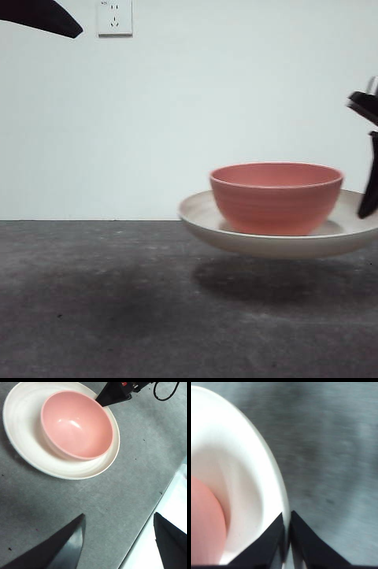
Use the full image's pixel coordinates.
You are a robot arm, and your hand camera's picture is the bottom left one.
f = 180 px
**How far in the gripper's pointing direction does the bowl @ (76, 425) lie beyond the fingertips?**
30 cm.

**How far in the gripper's pointing direction does the plate @ (28, 448) lie beyond the fingertips?**
21 cm.

**How far is the bowl @ (76, 425) displaced vertically from the end effector's aim, in the end effector frame?**
4 cm up.

